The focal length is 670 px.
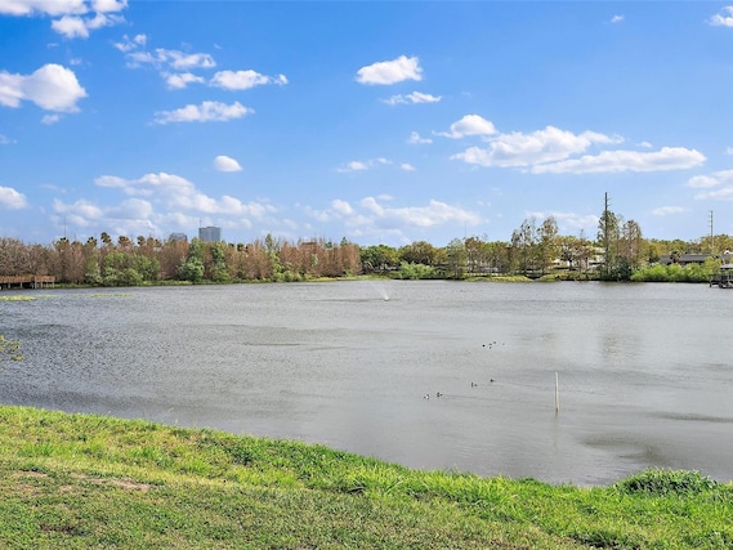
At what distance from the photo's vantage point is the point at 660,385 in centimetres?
1820

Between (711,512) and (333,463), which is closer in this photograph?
(711,512)

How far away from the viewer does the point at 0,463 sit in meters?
7.71

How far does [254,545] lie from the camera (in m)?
5.49

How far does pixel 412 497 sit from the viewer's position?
7390mm

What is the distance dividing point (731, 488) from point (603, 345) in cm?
1934

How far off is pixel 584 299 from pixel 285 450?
175 feet

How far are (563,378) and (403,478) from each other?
12212 mm

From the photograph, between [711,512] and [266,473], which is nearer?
[711,512]

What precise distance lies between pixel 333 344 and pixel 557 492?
20.1 m

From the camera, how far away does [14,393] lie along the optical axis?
1745 centimetres

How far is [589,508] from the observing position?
721 cm

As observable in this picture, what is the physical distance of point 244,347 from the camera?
27.4 metres

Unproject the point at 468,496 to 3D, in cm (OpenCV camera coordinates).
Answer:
(112, 244, 739)

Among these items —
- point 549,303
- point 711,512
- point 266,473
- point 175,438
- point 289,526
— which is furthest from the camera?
point 549,303

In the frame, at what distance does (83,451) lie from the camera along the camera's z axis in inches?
374

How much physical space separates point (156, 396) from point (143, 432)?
630 cm

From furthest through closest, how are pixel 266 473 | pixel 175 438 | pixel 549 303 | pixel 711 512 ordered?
1. pixel 549 303
2. pixel 175 438
3. pixel 266 473
4. pixel 711 512

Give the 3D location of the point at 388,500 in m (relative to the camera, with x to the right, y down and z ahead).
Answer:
(0.23, 2.36, 7.06)

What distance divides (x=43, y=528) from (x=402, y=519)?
310cm

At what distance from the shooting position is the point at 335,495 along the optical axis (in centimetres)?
732

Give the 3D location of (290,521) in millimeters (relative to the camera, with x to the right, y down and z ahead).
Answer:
(-688, 2230, 6115)
